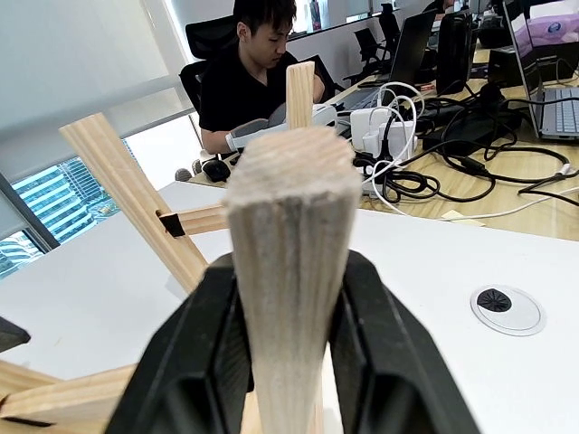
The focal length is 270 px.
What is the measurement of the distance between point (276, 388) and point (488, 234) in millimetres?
357

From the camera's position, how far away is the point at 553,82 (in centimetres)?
76.5

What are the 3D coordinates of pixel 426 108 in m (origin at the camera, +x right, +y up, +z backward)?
(0.354, 0.323, -0.710)

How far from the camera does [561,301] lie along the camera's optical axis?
0.825ft

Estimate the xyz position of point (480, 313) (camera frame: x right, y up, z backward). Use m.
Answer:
(0.181, -0.075, -0.260)

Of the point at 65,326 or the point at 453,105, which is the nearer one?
the point at 65,326

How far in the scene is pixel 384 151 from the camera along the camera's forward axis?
0.503m

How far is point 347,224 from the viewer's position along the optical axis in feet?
0.195

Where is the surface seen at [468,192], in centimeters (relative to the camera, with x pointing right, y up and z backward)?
(28.3, 6.5, -43.4)

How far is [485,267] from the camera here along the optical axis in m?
0.302

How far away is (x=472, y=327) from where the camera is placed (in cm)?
25.2

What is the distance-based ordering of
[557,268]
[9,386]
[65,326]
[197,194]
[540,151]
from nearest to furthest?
[9,386] → [557,268] → [65,326] → [540,151] → [197,194]

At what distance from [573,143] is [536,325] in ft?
1.455

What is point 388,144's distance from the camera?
50.2 centimetres

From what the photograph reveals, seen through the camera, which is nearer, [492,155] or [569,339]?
[569,339]

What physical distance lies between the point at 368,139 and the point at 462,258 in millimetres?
296

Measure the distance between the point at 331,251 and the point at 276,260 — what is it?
12mm

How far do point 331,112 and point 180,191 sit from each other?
417 mm

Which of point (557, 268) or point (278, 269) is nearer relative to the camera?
point (278, 269)

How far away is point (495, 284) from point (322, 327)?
0.292 m

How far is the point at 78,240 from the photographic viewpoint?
23.34 inches

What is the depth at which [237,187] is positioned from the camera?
0.200ft

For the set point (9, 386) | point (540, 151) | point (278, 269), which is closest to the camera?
point (278, 269)
